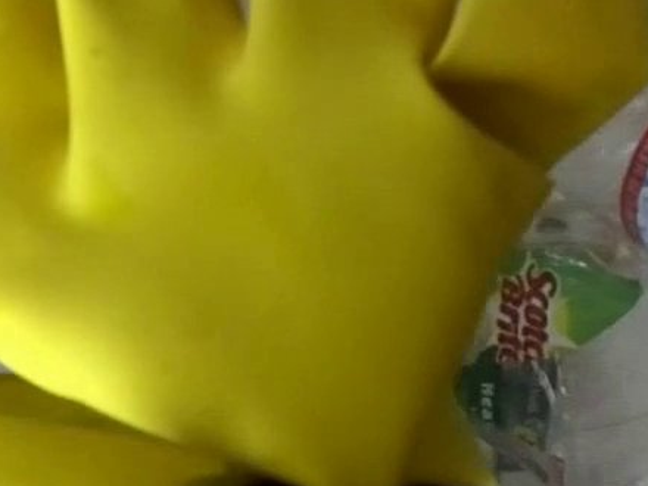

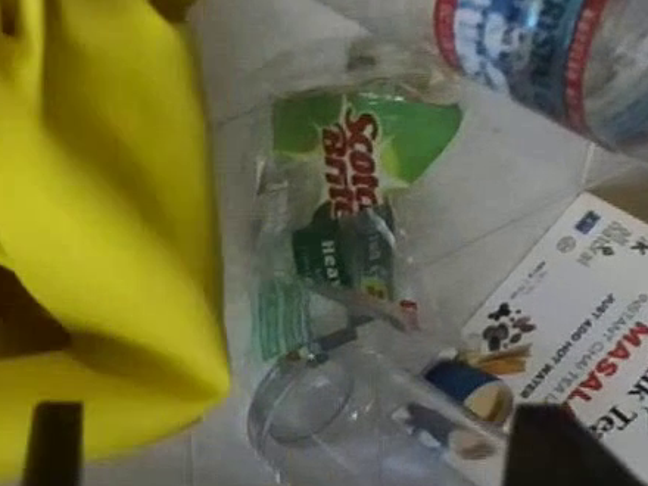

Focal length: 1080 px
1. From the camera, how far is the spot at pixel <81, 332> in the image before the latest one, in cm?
Approximately 14.7 cm.
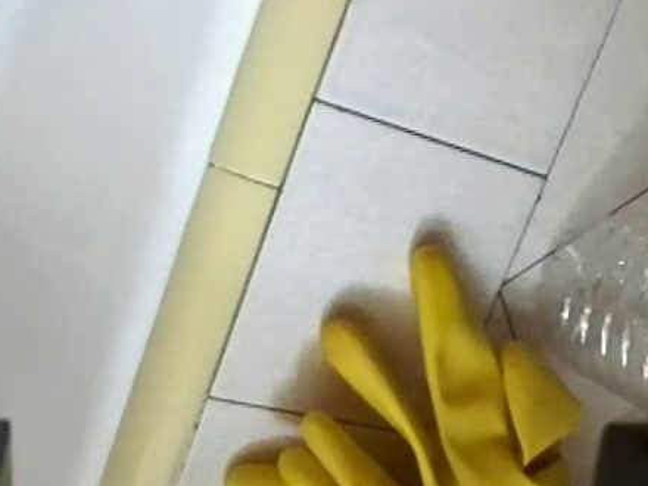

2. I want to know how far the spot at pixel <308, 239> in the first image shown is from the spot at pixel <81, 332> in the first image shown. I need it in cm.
Around 3.4 cm, point to point.
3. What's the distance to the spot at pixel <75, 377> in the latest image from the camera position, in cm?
Estimated at 40.3 cm.
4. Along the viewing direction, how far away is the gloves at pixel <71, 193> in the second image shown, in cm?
That's 23.5 cm.
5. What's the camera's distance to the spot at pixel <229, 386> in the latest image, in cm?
38.9 cm from the camera.
